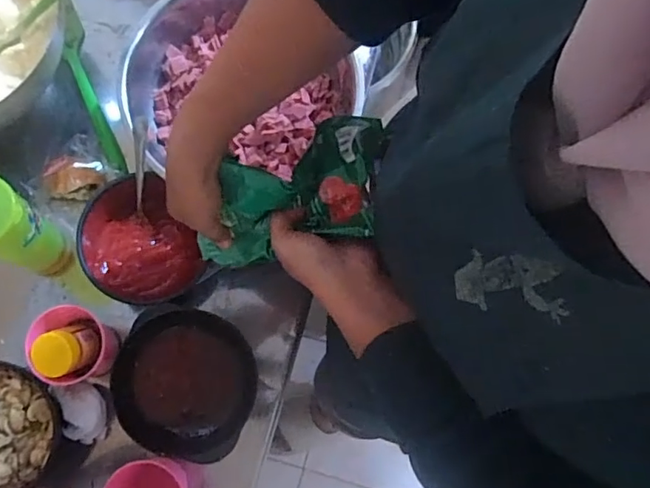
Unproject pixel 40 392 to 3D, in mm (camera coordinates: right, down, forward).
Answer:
(-298, 156, 515)

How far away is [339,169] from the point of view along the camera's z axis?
449mm

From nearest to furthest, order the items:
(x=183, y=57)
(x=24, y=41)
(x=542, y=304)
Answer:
1. (x=542, y=304)
2. (x=24, y=41)
3. (x=183, y=57)

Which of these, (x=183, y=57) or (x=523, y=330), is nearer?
(x=523, y=330)

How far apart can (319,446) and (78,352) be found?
874 millimetres

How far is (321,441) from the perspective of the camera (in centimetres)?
123.7

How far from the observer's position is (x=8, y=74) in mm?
551

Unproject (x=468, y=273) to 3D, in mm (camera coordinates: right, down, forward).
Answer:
(68, 15, 267)

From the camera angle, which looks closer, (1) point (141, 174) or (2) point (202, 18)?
(1) point (141, 174)

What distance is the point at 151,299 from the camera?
0.569m

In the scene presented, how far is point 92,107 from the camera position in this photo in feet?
2.115

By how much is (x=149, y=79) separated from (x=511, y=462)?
561mm

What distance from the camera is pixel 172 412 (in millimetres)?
562

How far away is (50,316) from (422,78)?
1.377ft

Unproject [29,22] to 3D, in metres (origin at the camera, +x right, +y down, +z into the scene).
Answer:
(-0.324, -0.242, 0.560)

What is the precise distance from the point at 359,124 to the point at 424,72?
13.2 centimetres

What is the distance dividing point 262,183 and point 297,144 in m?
0.191

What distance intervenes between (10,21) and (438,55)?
0.533 meters

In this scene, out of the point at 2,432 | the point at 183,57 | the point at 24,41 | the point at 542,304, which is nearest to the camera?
the point at 542,304

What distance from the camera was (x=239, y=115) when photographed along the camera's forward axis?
413mm

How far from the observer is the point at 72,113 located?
0.640m

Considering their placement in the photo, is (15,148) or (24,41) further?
(15,148)

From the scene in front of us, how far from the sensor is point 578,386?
0.695 ft
